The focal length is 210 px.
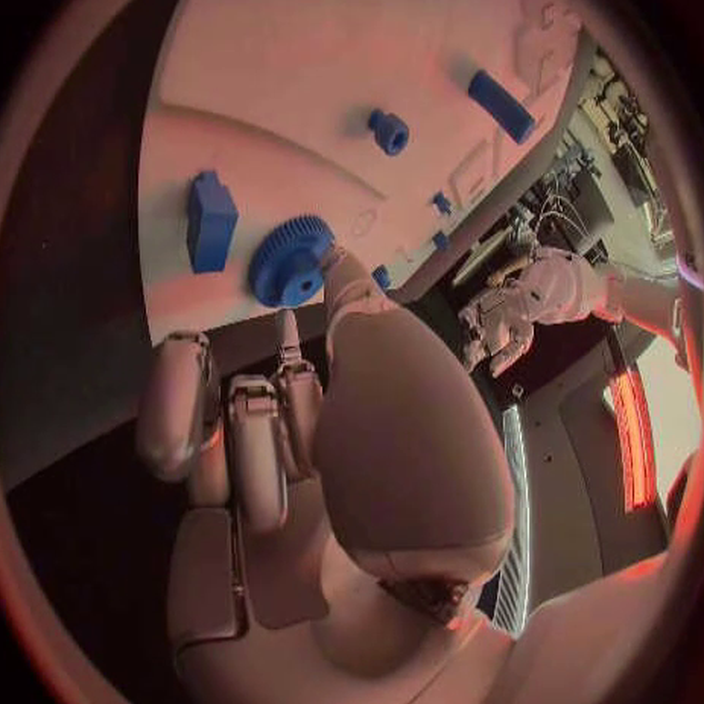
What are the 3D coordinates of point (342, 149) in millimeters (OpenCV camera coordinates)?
(-3, -70, 73)

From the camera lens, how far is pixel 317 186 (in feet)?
0.309

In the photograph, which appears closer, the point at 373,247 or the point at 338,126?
the point at 338,126

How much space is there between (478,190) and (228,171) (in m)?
0.283

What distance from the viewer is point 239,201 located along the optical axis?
0.073 m

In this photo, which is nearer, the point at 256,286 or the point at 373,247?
the point at 256,286

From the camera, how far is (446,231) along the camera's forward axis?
290 millimetres

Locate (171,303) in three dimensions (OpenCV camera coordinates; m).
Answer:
(-0.099, -0.022, 0.085)

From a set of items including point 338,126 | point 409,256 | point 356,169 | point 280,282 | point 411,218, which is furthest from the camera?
point 409,256

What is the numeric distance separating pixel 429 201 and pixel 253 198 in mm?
175

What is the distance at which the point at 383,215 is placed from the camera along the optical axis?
15.6 centimetres

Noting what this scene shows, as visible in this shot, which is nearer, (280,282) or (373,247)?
(280,282)

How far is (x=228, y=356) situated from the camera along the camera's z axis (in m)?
0.183

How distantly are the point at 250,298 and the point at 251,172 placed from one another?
0.077 m

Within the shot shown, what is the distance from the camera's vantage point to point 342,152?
7.4cm

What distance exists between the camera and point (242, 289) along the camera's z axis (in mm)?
119

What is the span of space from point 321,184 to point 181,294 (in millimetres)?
90

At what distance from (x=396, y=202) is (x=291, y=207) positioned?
9.6cm

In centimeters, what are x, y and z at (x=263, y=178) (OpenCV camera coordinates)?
(-3.8, -6.1, 7.2)

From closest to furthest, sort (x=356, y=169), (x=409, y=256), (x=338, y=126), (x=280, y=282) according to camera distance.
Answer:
(x=338, y=126), (x=356, y=169), (x=280, y=282), (x=409, y=256)

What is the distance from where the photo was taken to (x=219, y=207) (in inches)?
1.93

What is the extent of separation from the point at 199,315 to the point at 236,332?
0.055 meters

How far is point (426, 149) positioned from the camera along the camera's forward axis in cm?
10.9
